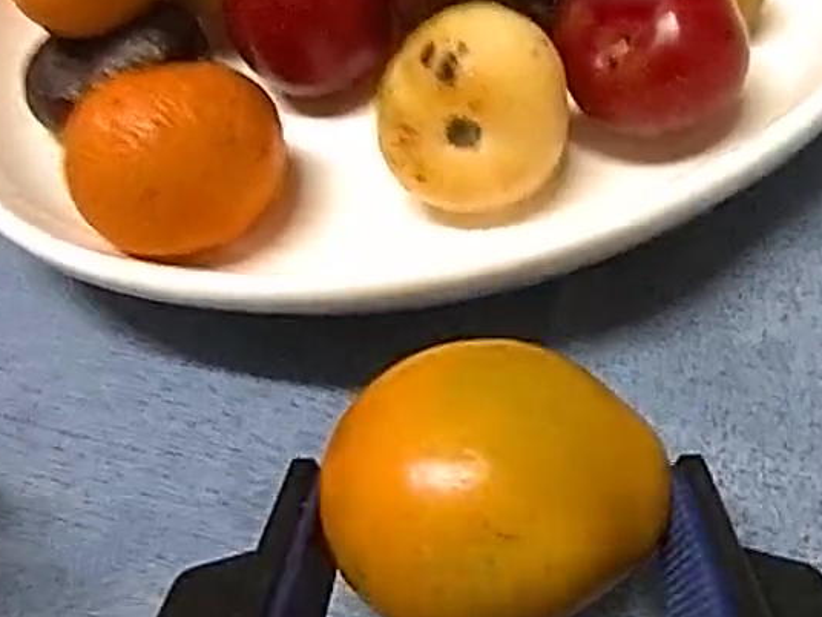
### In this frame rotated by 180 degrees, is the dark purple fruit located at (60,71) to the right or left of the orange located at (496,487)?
right

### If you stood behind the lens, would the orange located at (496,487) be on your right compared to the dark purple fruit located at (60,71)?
yes

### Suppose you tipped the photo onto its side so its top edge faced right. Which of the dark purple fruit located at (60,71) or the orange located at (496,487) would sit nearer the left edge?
the orange

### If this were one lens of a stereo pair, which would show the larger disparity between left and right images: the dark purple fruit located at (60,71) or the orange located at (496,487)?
the orange

